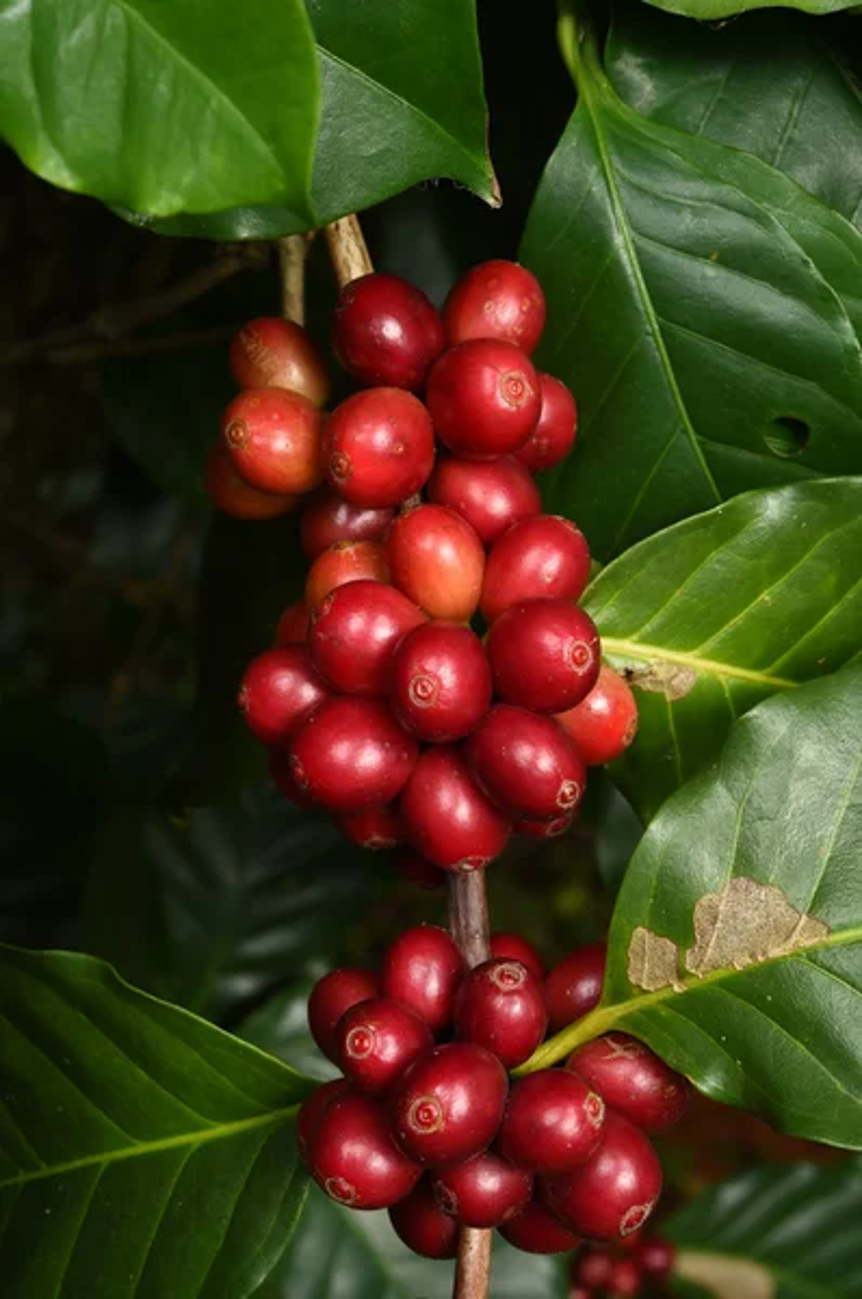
- Find the depth of the cluster of red coffee cherries seen at <427, 574>.
- 252 millimetres
- what is distance of the coffee cherry seen at <609, 1185> to the camera
- 251 millimetres
- Work out how far the point at <804, 596> is from the camera's viewpoint.
- 275 millimetres
